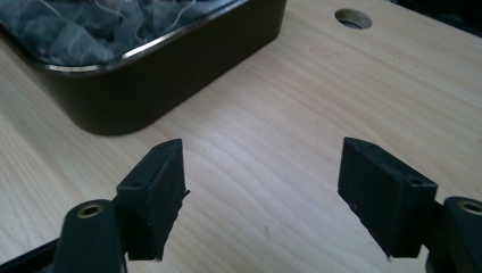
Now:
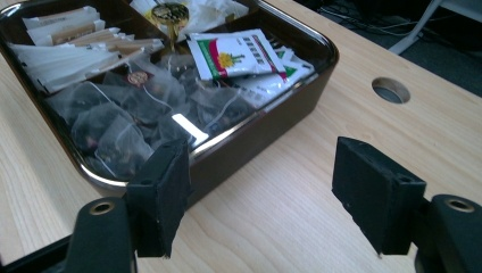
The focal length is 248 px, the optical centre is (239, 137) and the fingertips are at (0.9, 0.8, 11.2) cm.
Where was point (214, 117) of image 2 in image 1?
[168, 25]
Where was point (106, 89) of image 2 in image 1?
[56, 4]
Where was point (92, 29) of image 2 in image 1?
out of view
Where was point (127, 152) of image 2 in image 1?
[80, 54]
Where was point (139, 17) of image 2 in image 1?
out of view
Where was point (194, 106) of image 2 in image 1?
[149, 16]
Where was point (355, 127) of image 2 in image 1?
[318, 50]
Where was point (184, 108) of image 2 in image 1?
[138, 18]
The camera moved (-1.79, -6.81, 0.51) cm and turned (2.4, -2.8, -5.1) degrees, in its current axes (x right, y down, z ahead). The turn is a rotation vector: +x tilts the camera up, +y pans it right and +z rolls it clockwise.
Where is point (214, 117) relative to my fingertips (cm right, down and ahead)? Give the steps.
Same point in image 1: (168, 25)
Lens distortion: small
With the camera's turn undone = (168, 25) rotated by (-2.4, 2.8, 5.1) degrees = (192, 33)
Shift in y = 33 - 117 = -84 px
Pixels from centre = 33 - 137 = -104 px
Depth = (focal length * move down - pixels from centre * move ahead) / shift = (248 * (-6.81) - (-104) * 0.51) / (-84) = (-1688.88 - (-53.04)) / (-84) = -1635.84 / (-84) = 19.5 cm
Right of the camera = (x - centre x) * depth / focal length = (214 - 239) * 19.5 / 248 = -2.0 cm
Down from the camera = (y - centre y) * depth / focal length = (117 - 137) * 19.5 / 248 = -1.6 cm
Offset = (right, down, depth) - fingertips = (-2.0, -1.6, 19.5) - (0.9, 0.8, 11.2) = (-2.9, -2.4, 8.3) cm
Between the fingers? no
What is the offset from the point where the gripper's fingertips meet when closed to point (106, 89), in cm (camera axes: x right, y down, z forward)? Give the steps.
Same point in image 1: (56, 4)
Lens distortion: small
With the camera's turn undone = (56, 4) rotated by (-2.4, 2.8, 5.1) degrees = (89, 7)
Shift in y = 7 - 89 = -82 px
Pixels from centre = 7 - 137 = -130 px
Depth = (focal length * move down - pixels from centre * move ahead) / shift = (248 * (-6.81) - (-130) * 0.51) / (-82) = (-1688.88 - (-66.3)) / (-82) = -1622.58 / (-82) = 19.8 cm
Right of the camera ≈ -10.8 cm
Down from the camera ≈ -3.9 cm
Offset = (right, down, depth) - fingertips = (-10.8, -3.9, 19.8) - (0.9, 0.8, 11.2) = (-11.7, -4.7, 8.6) cm
Between the fingers? no
